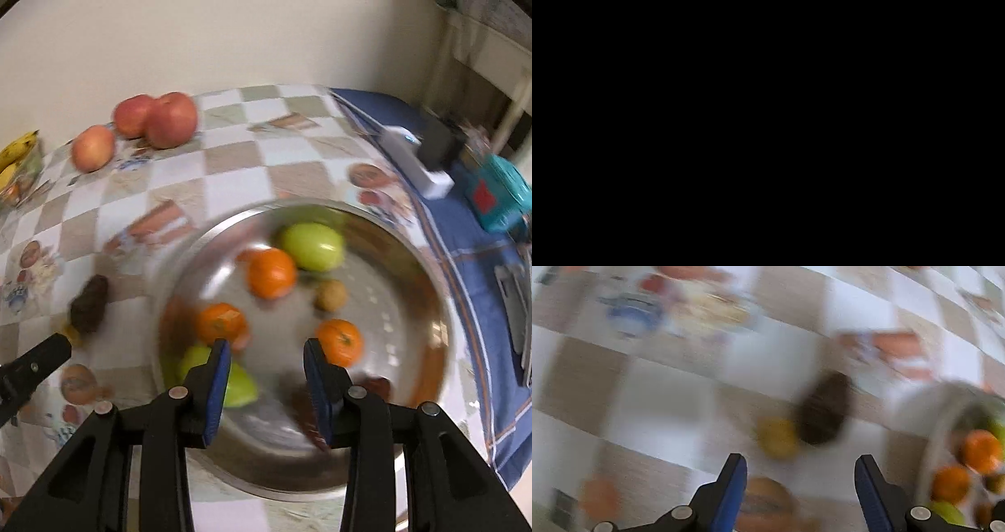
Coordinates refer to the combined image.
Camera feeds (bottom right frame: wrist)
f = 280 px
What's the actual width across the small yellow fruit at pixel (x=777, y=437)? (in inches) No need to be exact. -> 1
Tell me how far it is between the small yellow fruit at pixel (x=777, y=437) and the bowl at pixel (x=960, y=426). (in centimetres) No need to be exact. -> 18
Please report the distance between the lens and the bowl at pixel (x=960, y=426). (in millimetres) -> 231
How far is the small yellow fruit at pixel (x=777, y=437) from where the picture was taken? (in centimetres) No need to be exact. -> 16
